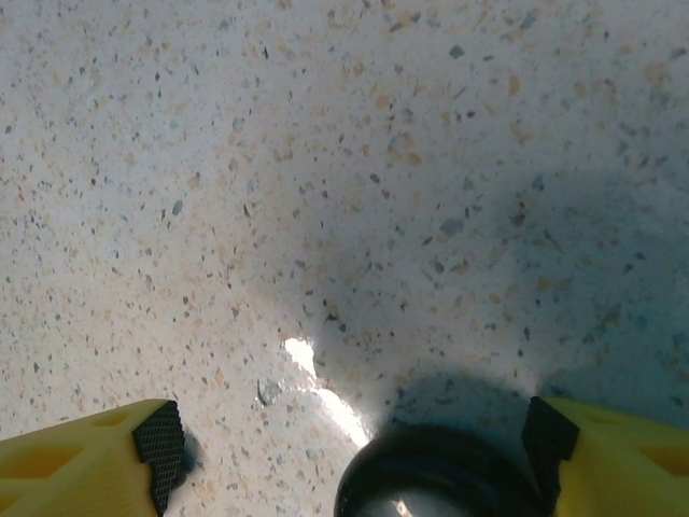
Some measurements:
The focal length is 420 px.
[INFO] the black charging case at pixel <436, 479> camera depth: 8.6 centimeters
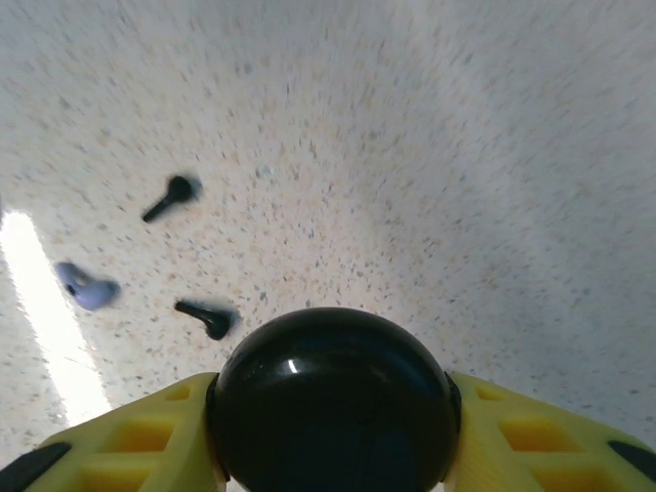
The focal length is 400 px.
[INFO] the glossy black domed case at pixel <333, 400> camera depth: 7.0 centimeters
